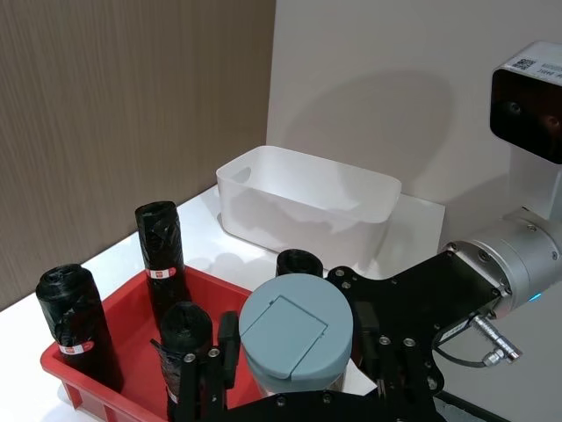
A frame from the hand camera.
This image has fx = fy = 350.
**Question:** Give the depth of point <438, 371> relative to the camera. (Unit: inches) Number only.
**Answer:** 6.7

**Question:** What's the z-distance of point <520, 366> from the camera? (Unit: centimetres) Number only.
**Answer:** 88.7

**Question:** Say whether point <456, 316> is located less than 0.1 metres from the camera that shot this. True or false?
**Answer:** False

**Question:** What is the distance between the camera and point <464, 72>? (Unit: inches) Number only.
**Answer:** 27.6

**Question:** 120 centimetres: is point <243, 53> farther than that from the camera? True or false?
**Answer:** False

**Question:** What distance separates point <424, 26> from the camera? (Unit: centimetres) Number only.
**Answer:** 70.2

